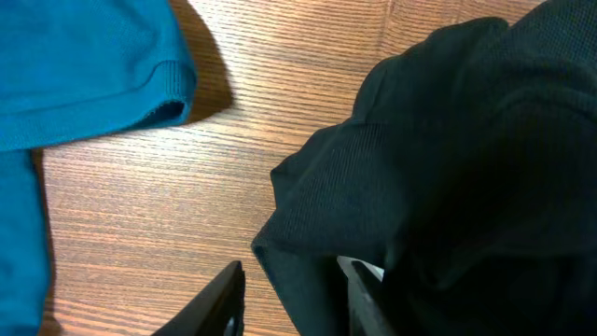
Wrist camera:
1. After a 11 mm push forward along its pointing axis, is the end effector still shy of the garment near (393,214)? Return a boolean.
true
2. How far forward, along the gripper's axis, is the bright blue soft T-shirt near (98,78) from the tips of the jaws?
roughly 88 mm
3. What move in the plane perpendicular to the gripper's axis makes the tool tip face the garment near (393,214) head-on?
right: 37 mm / up: 5 mm
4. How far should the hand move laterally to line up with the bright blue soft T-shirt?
left: 103 mm
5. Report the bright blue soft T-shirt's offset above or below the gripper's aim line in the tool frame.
up: 46 mm
